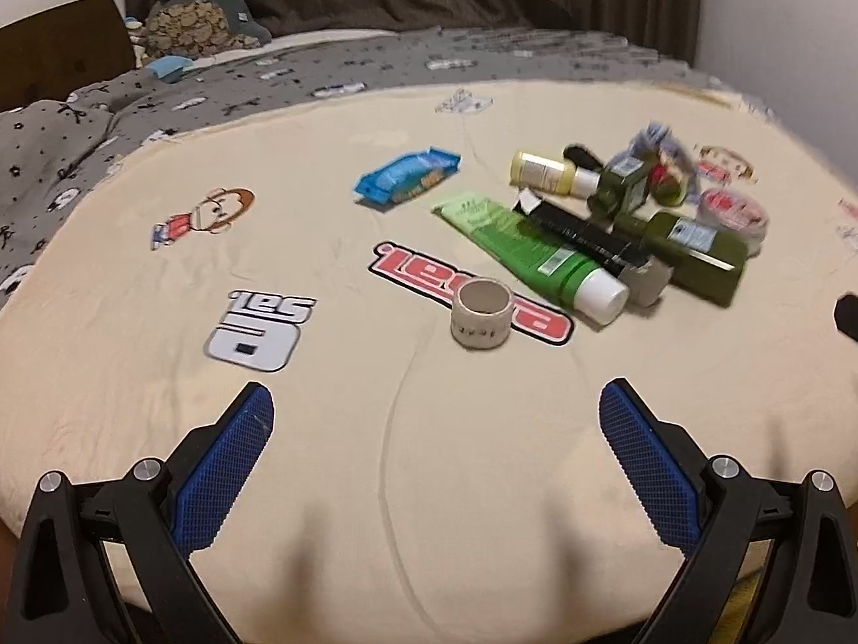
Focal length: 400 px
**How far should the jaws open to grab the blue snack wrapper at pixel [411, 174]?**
Looks like 3.8 cm.

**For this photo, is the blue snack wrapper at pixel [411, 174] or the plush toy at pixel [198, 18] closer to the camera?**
That's the blue snack wrapper.

